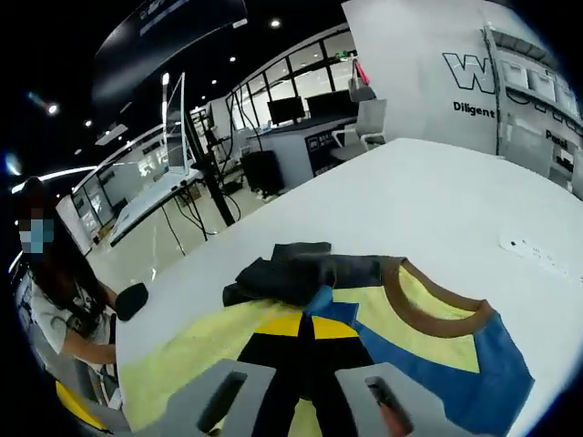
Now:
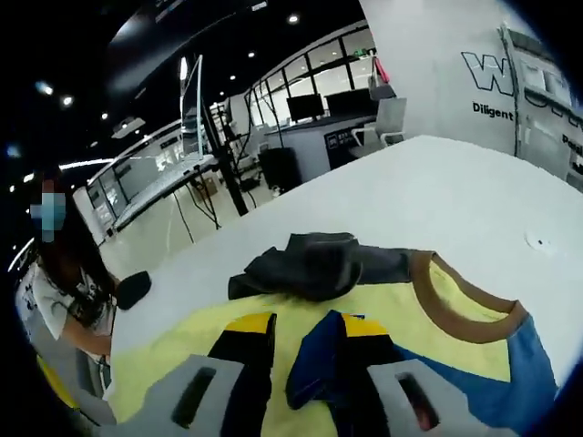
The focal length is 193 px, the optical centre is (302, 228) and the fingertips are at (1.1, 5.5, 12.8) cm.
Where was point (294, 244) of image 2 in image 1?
[278, 254]
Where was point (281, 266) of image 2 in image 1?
[267, 275]
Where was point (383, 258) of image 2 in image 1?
[356, 265]
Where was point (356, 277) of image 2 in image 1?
[332, 284]
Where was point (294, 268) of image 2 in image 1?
[279, 276]
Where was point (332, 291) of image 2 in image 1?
[311, 297]
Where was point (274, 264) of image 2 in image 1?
[261, 273]
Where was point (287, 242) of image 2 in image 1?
[272, 252]
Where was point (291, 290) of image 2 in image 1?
[277, 296]
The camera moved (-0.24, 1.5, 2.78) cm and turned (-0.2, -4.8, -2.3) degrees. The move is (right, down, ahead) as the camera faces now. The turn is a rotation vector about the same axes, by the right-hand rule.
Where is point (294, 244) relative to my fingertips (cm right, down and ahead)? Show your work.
Same point in image 1: (278, 254)
Lens distortion: small
With the camera's turn undone = (278, 254) rotated by (0.2, 4.8, 2.3) degrees = (293, 252)
Parallax in y = 252 − 244 = 8 px, too small to triangulate
Estimated depth ≈ 24.6 cm
Right of the camera = (x − centre x) × depth ÷ focal length = (294 − 302) × 24.6 ÷ 193 = -1.0 cm
Down from the camera = (y − centre y) × depth ÷ focal length = (244 − 228) × 24.6 ÷ 193 = 2.0 cm
From the fingertips = (right, down, depth) − fingertips = (-1.0, 2.0, 24.6) − (1.1, 5.5, 12.8) = (-2.1, -3.5, 11.8) cm
Between the fingers? no
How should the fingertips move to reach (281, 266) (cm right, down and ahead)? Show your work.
Same point in image 1: (267, 275)
Lens distortion: small
With the camera's turn undone = (267, 275) rotated by (0.2, 4.8, 2.3) degrees = (282, 273)
Parallax in y = 273 − 266 = 7 px, too small to triangulate
Estimated depth ≈ 19.0 cm
Right of the camera = (x − centre x) × depth ÷ focal length = (281 − 302) × 19.0 ÷ 193 = -2.1 cm
Down from the camera = (y − centre y) × depth ÷ focal length = (266 − 228) × 19.0 ÷ 193 = 3.7 cm
From the fingertips = (right, down, depth) − fingertips = (-2.1, 3.7, 19.0) − (1.1, 5.5, 12.8) = (-3.2, -1.8, 6.2) cm
Between the fingers? no
